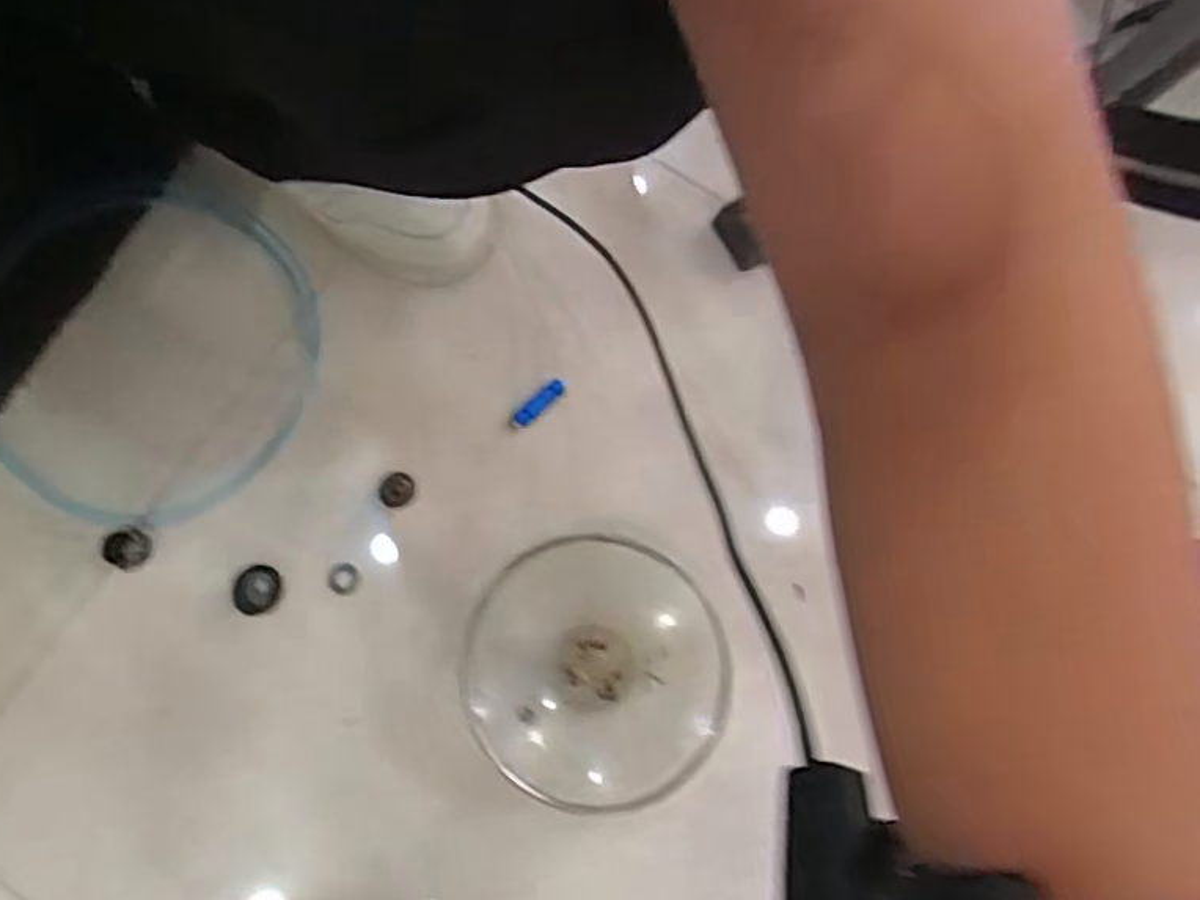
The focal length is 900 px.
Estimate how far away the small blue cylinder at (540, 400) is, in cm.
57.7
